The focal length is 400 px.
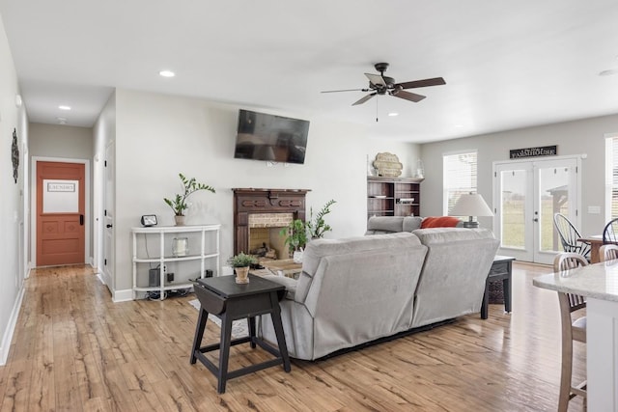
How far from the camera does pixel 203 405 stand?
7.50 feet

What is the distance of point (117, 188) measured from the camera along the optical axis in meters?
4.82

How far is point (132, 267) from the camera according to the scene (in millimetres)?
4891

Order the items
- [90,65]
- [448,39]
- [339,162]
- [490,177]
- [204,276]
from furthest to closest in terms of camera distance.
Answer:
[490,177]
[339,162]
[204,276]
[90,65]
[448,39]

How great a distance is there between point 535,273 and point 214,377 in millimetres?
5732

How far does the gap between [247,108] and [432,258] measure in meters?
3.76

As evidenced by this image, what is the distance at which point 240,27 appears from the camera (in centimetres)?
318

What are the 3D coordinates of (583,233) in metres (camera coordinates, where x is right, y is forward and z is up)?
(4.72, 6.80, -0.46)

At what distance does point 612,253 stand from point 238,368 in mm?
2757

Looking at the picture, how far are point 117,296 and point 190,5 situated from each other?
11.6 ft

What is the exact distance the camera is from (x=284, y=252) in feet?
20.1

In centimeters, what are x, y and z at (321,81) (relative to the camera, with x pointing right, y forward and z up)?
(14, 462, 145)

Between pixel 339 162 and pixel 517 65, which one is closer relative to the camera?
pixel 517 65

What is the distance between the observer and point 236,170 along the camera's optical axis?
573 centimetres

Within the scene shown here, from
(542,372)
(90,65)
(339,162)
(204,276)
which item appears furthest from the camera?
(339,162)

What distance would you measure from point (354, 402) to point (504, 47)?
10.7 ft

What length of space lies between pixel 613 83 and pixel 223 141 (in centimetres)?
493

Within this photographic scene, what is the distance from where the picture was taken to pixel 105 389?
251 cm

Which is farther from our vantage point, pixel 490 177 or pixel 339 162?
pixel 490 177

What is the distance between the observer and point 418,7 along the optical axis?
2850mm

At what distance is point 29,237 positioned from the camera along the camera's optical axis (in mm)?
6988

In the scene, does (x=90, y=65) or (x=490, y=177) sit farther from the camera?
(x=490, y=177)

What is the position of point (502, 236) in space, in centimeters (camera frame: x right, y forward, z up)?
(393, 803, -63)
